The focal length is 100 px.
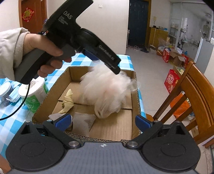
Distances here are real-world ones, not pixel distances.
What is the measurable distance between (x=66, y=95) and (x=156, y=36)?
3749 mm

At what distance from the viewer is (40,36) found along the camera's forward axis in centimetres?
11.1

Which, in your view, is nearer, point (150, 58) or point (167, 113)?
point (167, 113)

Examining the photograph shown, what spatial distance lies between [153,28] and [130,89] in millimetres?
3671

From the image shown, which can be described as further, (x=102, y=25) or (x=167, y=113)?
(x=102, y=25)

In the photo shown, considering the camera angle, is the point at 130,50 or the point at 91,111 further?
the point at 130,50

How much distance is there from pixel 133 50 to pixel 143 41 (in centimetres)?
98.3

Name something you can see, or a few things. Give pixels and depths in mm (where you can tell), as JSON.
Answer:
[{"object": "grey cloth", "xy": [83, 123], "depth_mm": 245}, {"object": "yellow cloth", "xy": [68, 101], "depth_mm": 289}, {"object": "fluffy white mesh puff", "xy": [107, 89]}, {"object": "open cardboard box", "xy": [135, 107], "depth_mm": 257}]

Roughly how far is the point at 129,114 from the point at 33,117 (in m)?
0.26

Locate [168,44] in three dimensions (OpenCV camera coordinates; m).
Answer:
(2.340, -1.723, 2.778)

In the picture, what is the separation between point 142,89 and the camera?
1547 mm

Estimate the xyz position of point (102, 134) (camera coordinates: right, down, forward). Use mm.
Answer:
(-4, 109, 240)

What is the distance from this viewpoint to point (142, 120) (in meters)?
0.11

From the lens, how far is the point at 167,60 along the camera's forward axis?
243.3 cm

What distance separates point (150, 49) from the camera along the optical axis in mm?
3103

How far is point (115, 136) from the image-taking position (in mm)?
235

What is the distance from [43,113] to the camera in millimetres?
238

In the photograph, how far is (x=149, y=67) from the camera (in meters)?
2.14
